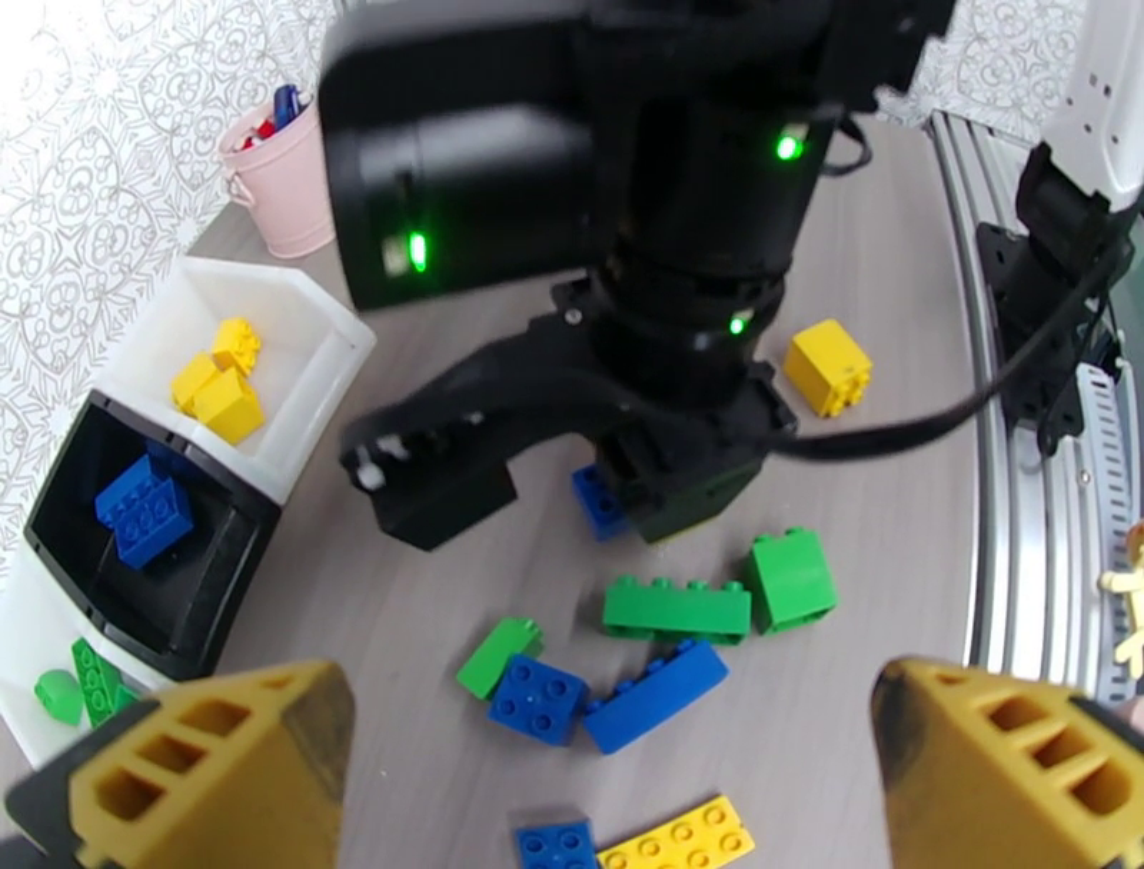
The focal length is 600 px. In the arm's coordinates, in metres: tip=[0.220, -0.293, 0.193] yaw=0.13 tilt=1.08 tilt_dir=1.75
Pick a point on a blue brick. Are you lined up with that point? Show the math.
Blue brick: pixel (669, 686)
Where the gripper would land if it went straight down: (639, 748)
Offset right in the image ≈ 0.014 m
Offset up in the image ≈ 0.025 m
Image right, in the arm's axes = (cos(yaw), sin(yaw)) = (cos(0.13), sin(0.13)) = (0.992, 0.130)
Image up, in the arm's axes = (-sin(yaw), cos(yaw)) = (-0.130, 0.992)
Move = offset right · image right + offset up · image up = 0.014 · (0.992, 0.130) + 0.025 · (-0.130, 0.992) = (0.011, 0.027) m
Target = tip + move = (0.220, -0.293) + (0.011, 0.027) = (0.231, -0.266) m
Length of the move = √(0.011² + 0.027²) = 0.029 m
Lined up (within 0.02 m)? 0.029 ≥ 0.02, so no
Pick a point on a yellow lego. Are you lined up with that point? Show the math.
Yellow lego: pixel (828, 366)
Where the gripper would land if it went straight down: (639, 748)
Offset right in the image ≈ 0.109 m
Offset up in the image ≈ 0.184 m
Image right, in the arm's axes = (cos(yaw), sin(yaw)) = (cos(0.13), sin(0.13)) = (0.992, 0.130)
Image up, in the arm's axes = (-sin(yaw), cos(yaw)) = (-0.130, 0.992)
Move = offset right · image right + offset up · image up = 0.109 · (0.992, 0.130) + 0.184 · (-0.130, 0.992) = (0.084, 0.197) m
Target = tip + move = (0.220, -0.293) + (0.084, 0.197) = (0.304, -0.096) m
Length of the move = √(0.084² + 0.197²) = 0.214 m
Lined up (within 0.02 m)? 0.214 ≥ 0.02, so no
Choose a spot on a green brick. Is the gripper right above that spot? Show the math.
Green brick: pixel (661, 611)
Where the gripper would land if it went straight down: (639, 748)
Offset right in the image ≈ 0.012 m
Offset up in the image ≈ 0.060 m
Image right, in the arm's axes = (cos(yaw), sin(yaw)) = (cos(0.13), sin(0.13)) = (0.992, 0.130)
Image up, in the arm's axes = (-sin(yaw), cos(yaw)) = (-0.130, 0.992)
Move = offset right · image right + offset up · image up = 0.012 · (0.992, 0.130) + 0.060 · (-0.130, 0.992) = (0.004, 0.061) m
Target = tip + move = (0.220, -0.293) + (0.004, 0.061) = (0.224, -0.232) m
Length of the move = √(0.004² + 0.061²) = 0.061 m
Lined up (within 0.02 m)? 0.061 ≥ 0.02, so no
